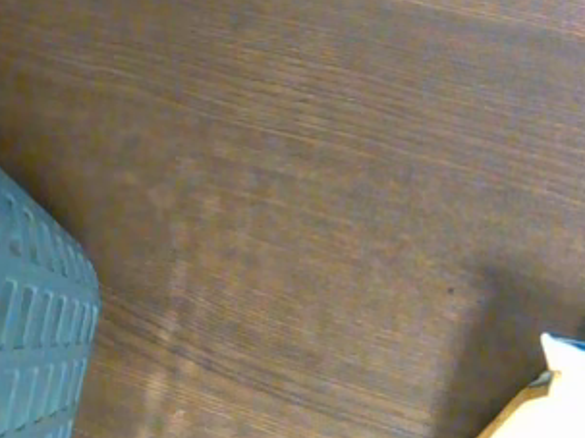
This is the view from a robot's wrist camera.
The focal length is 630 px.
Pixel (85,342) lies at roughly 14.8 in from the camera.
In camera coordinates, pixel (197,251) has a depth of 16.1 in.
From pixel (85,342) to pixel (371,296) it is 7.1 in.
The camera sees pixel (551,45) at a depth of 17.0 in.
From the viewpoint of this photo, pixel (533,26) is 17.1 in away.
